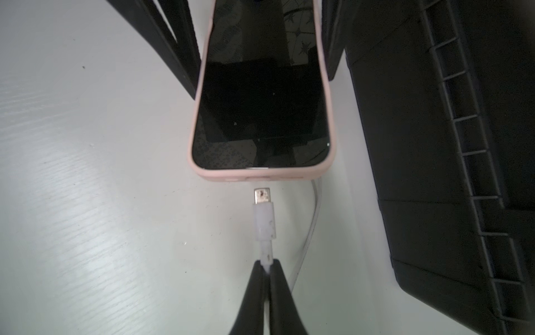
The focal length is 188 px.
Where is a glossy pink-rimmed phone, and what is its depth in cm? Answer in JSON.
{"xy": [260, 111], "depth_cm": 9.1}
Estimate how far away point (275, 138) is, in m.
0.085
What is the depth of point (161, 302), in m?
0.155
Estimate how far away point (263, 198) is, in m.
0.087
